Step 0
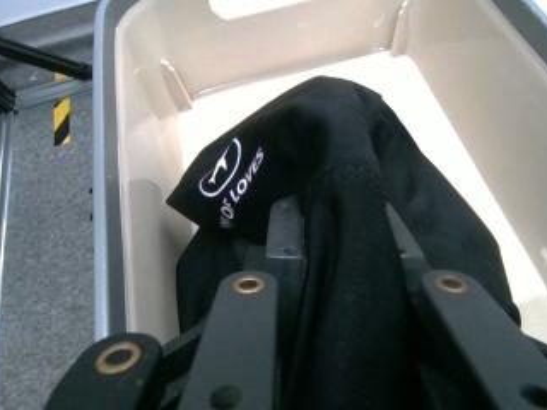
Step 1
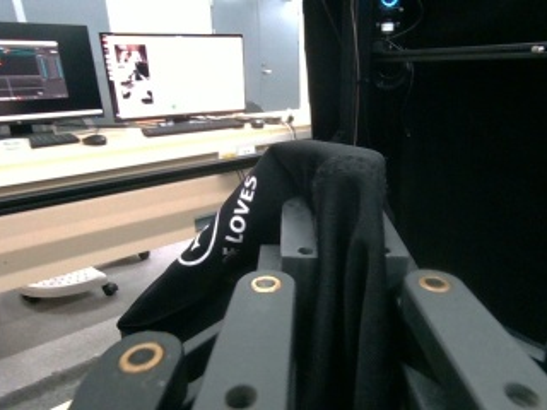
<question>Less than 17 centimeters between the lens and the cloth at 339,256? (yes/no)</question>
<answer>yes</answer>
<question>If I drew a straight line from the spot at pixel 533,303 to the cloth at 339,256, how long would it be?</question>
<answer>139.7 centimeters</answer>
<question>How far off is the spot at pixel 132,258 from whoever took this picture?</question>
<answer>209.8 centimeters</answer>
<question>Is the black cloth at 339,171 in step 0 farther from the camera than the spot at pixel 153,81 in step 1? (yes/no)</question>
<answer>no</answer>
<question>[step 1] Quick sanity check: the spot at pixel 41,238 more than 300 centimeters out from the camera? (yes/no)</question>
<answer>no</answer>
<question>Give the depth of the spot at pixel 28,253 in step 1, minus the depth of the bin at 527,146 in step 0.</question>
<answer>109.3 centimeters</answer>
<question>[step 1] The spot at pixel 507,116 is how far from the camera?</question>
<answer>113.0 centimeters</answer>
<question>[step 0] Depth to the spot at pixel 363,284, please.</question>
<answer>7.4 centimeters</answer>
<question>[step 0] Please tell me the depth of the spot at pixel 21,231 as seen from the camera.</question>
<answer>100.6 centimeters</answer>
